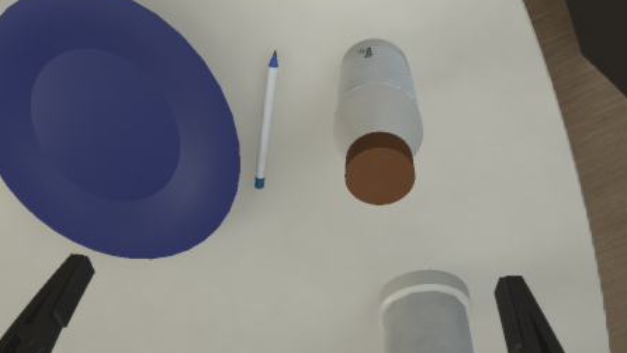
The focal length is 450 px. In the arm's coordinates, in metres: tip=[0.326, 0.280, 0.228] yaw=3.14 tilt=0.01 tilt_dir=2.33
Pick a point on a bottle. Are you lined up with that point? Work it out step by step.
Bottle: pixel (377, 121)
Spot straight below the gripper: (332, 23)
Error right in the picture ≈ 0.026 m
Error up in the picture ≈ -0.016 m
Picture right, in the arm's axes = (cos(yaw), sin(yaw)) = (cos(3.14), sin(3.14)) = (-1.000, 0.002)
Picture up, in the arm's axes = (-sin(yaw), cos(yaw)) = (-0.002, -1.000)
Move = error right × picture right + error up × picture up = 0.026 × (-1.000, 0.002) + (-0.016) × (-0.002, -1.000) = (-0.026, 0.016) m
Target = tip + move = (0.326, 0.280) + (-0.026, 0.016) = (0.300, 0.296) m
Length of the move = √((-0.026)² + 0.016²) = 0.031 m
Lined up (within 0.02 m)? 0.031 ≥ 0.02, so no
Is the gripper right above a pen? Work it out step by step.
Pen: pixel (266, 121)
Spot straight below the gripper: (332, 23)
Error right in the picture ≈ -0.044 m
Error up in the picture ≈ -0.067 m
Picture right, in the arm's axes = (cos(yaw), sin(yaw)) = (cos(3.14), sin(3.14)) = (-1.000, 0.002)
Picture up, in the arm's axes = (-sin(yaw), cos(yaw)) = (-0.002, -1.000)
Move = error right × picture right + error up × picture up = -0.044 × (-1.000, 0.002) + (-0.067) × (-0.002, -1.000) = (0.044, 0.067) m
Target = tip + move = (0.326, 0.280) + (0.044, 0.067) = (0.370, 0.347) m
Length of the move = √(0.044² + 0.067²) = 0.080 m
Lined up (within 0.02 m)? 0.080 ≥ 0.02, so no
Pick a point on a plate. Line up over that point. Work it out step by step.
Plate: pixel (106, 123)
Spot straight below the gripper: (332, 23)
Error right in the picture ≈ -0.172 m
Error up in the picture ≈ -0.068 m
Picture right, in the arm's axes = (cos(yaw), sin(yaw)) = (cos(3.14), sin(3.14)) = (-1.000, 0.002)
Picture up, in the arm's axes = (-sin(yaw), cos(yaw)) = (-0.002, -1.000)
Move = error right × picture right + error up × picture up = -0.172 × (-1.000, 0.002) + (-0.068) × (-0.002, -1.000) = (0.172, 0.068) m
Target = tip + move = (0.326, 0.280) + (0.172, 0.068) = (0.498, 0.348) m
Length of the move = √(0.172² + 0.068²) = 0.185 m
Lined up to begin with (within 0.02 m)? 0.185 ≥ 0.02, so no
